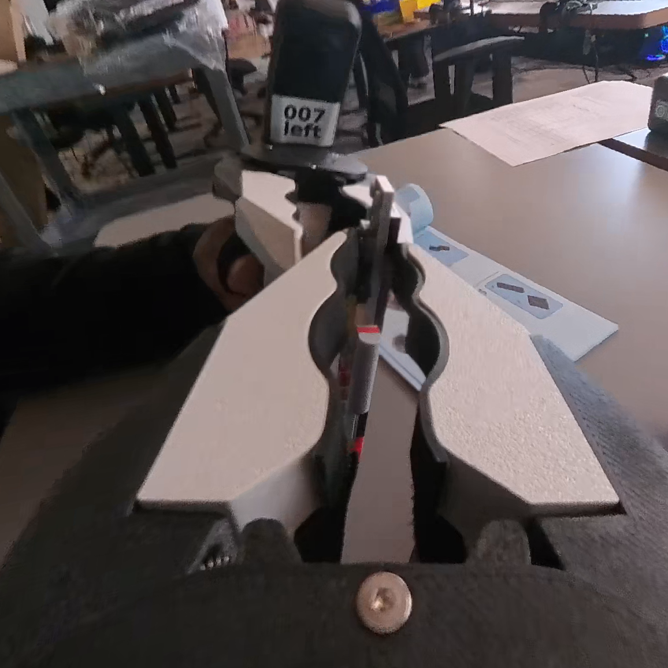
| farther from lens, the spot at pixel (x=18, y=30) or the paper sheet seen at (x=544, y=122) | The spot at pixel (x=18, y=30) |
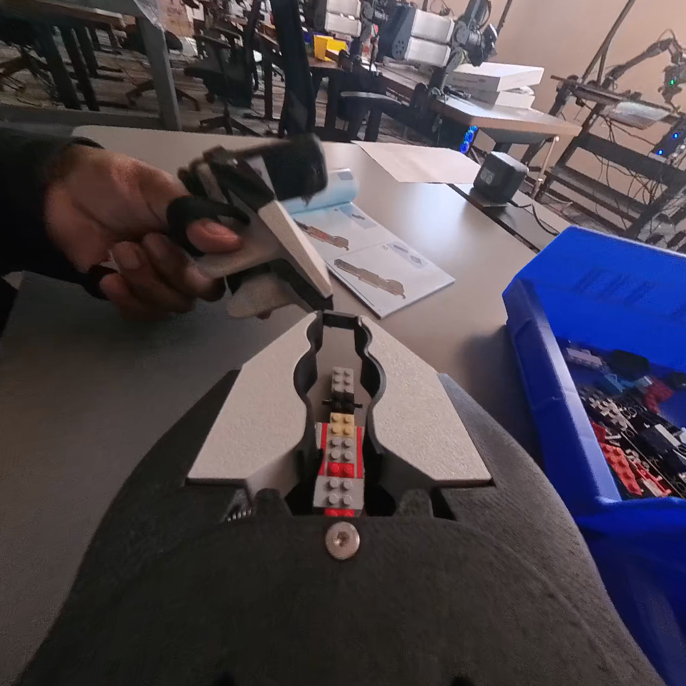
| farther from lens, the spot at pixel (x=102, y=358) or the spot at pixel (x=39, y=62) | The spot at pixel (x=39, y=62) |
